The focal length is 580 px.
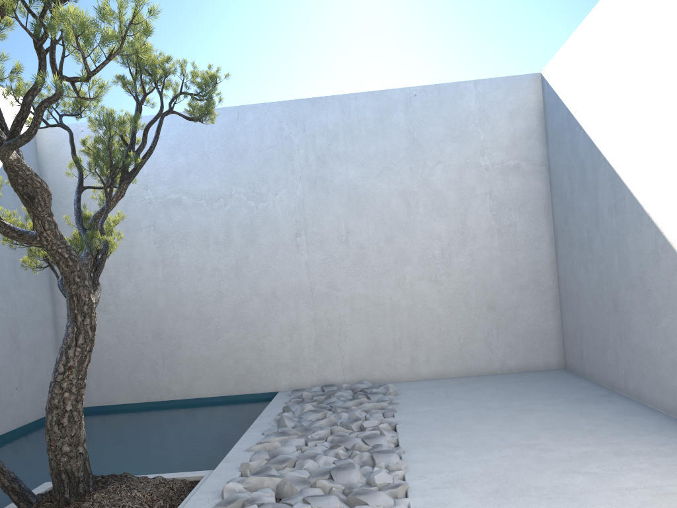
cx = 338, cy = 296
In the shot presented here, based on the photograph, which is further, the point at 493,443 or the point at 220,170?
the point at 220,170

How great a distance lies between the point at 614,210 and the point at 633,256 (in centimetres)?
41

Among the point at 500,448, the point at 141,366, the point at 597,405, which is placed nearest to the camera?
the point at 500,448

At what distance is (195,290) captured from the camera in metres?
5.64

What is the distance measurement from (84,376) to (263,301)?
2.96m

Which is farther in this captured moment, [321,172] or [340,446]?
[321,172]

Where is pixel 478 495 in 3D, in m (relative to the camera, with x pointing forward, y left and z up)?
(2.57, -0.61, -0.87)

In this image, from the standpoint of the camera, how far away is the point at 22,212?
5.35m

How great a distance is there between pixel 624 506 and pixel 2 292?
4859 mm

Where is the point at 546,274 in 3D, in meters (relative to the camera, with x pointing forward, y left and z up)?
(5.45, -1.94, 0.20)

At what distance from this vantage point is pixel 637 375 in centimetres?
396

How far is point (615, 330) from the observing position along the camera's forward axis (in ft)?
13.9

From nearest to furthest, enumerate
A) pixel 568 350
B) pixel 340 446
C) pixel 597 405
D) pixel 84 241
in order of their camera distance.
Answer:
pixel 84 241
pixel 340 446
pixel 597 405
pixel 568 350

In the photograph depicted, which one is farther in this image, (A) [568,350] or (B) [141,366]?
(B) [141,366]

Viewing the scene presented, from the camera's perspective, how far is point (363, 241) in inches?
218

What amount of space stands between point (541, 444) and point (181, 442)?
244 centimetres

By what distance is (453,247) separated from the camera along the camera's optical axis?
18.0 feet

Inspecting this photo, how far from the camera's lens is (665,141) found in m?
3.33

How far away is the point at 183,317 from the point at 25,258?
210 cm

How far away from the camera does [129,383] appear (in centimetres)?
570

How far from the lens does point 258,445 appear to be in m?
3.63

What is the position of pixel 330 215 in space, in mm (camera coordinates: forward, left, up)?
(5548, 78, 770)

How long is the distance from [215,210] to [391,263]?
176 cm
